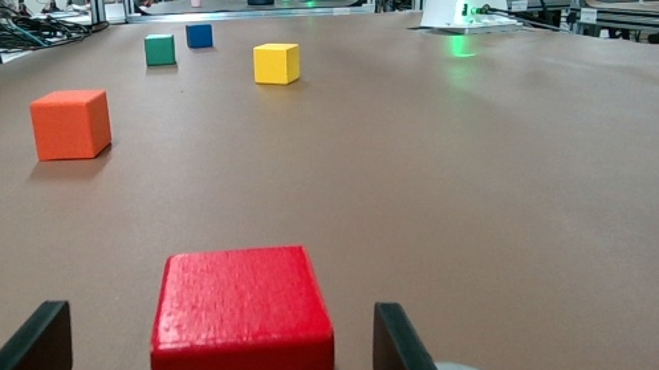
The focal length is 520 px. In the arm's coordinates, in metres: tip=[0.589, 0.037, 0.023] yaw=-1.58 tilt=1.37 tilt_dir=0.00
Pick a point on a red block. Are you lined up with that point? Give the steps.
Red block: at (243, 337)
Spot straight below the gripper: (224, 313)
Error right in the picture ≈ 0.007 m
Error up in the picture ≈ -0.025 m
Picture right, in the arm's axes = (cos(yaw), sin(yaw)) = (cos(-1.58), sin(-1.58)) = (-0.009, -1.000)
Picture up, in the arm's axes = (-sin(yaw), cos(yaw)) = (1.000, -0.009)
Move = error right * picture right + error up * picture up = 0.007 * (-0.009, -1.000) + (-0.025) * (1.000, -0.009) = (-0.025, -0.007) m
Target = tip + move = (0.589, 0.037) + (-0.025, -0.007) = (0.564, 0.030) m
Distance to move = sqrt((-0.025)^2 + (-0.007)^2) = 0.026 m
Lined up (within 0.02 m)? 0.026 >= 0.02, so no
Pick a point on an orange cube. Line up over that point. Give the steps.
Orange cube: at (70, 123)
Spot straight below the gripper: (224, 313)
Error right in the picture ≈ -0.141 m
Error up in the picture ≈ 0.264 m
Picture right, in the arm's axes = (cos(yaw), sin(yaw)) = (cos(-1.58), sin(-1.58)) = (-0.009, -1.000)
Picture up, in the arm's axes = (-sin(yaw), cos(yaw)) = (1.000, -0.009)
Move = error right * picture right + error up * picture up = -0.141 * (-0.009, -1.000) + 0.264 * (1.000, -0.009) = (0.265, 0.139) m
Target = tip + move = (0.589, 0.037) + (0.265, 0.139) = (0.854, 0.176) m
Distance to move = sqrt(0.265^2 + 0.139^2) = 0.299 m
Lined up to begin with (within 0.02 m)? 0.299 >= 0.02, so no
